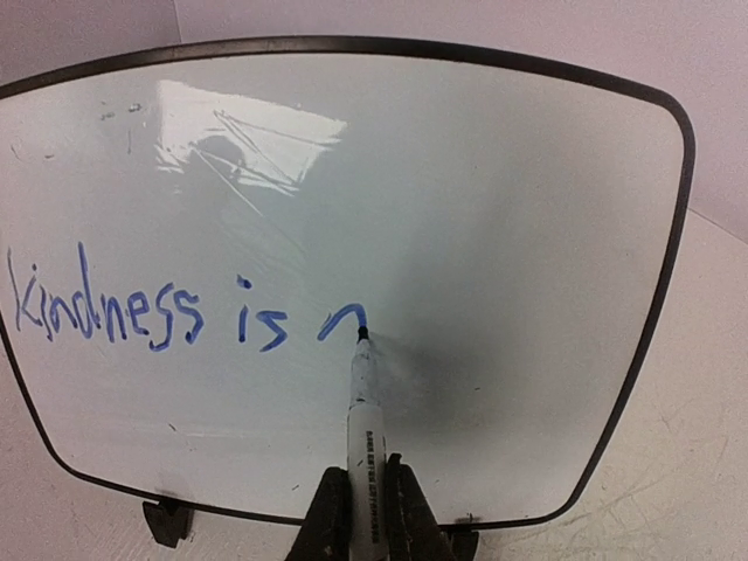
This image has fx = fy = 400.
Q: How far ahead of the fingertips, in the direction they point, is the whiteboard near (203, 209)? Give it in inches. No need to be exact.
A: 2
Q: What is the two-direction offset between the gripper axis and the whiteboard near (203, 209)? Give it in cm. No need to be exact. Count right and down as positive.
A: -5, -6
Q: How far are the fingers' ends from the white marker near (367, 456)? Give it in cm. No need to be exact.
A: 1
